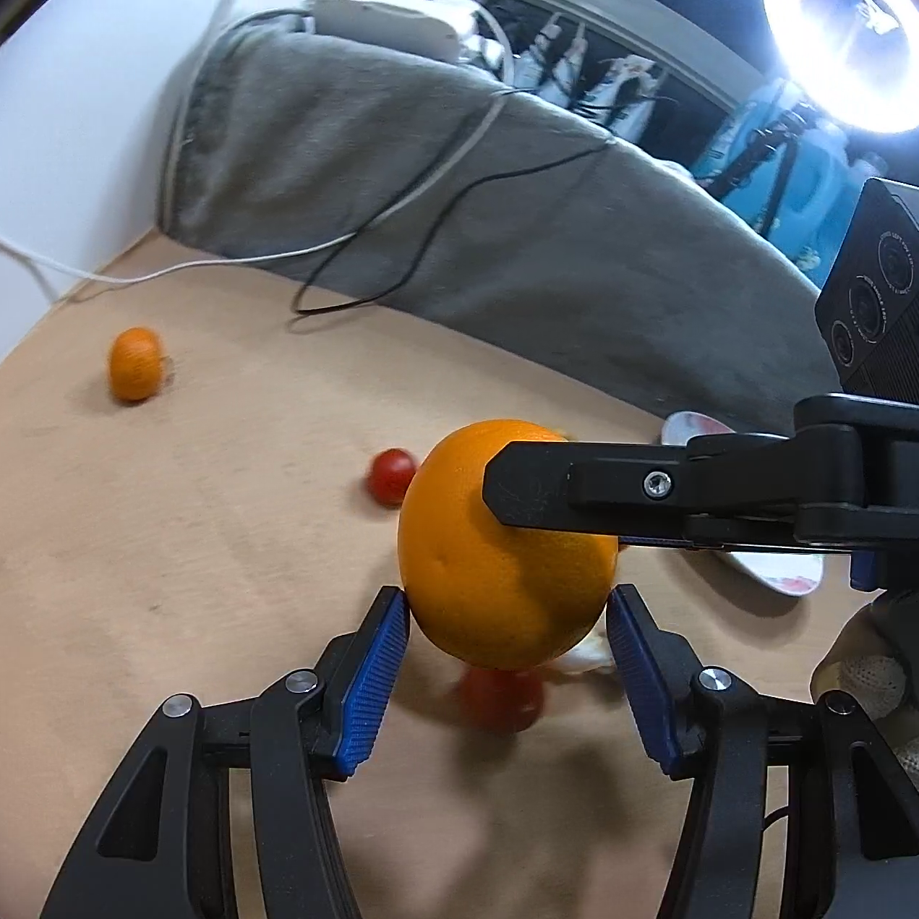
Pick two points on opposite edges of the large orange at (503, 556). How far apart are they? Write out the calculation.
Physical size ~ 6.4 cm
Edge pixels: (441, 441), (556, 654)
Apparent size = sqrt((556 - 441)**2 + (654 - 441)**2) = 242 px
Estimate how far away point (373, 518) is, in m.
0.193
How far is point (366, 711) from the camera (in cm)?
7.9
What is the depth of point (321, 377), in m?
0.235
